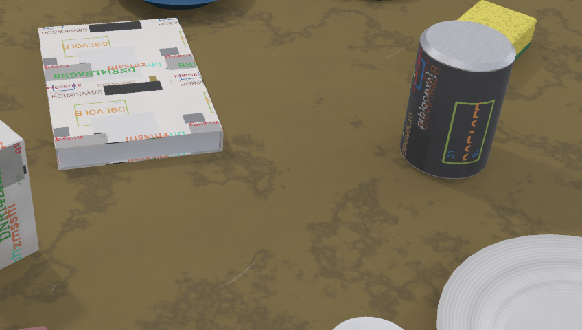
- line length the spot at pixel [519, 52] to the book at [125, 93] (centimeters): 39.9
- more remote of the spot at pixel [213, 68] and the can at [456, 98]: spot at pixel [213, 68]
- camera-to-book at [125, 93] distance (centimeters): 72.9
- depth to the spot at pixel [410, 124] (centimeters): 69.6
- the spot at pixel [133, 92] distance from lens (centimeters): 73.2
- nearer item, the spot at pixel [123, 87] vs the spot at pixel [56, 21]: spot at pixel [123, 87]
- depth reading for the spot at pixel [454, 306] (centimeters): 57.1
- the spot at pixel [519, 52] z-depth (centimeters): 87.0
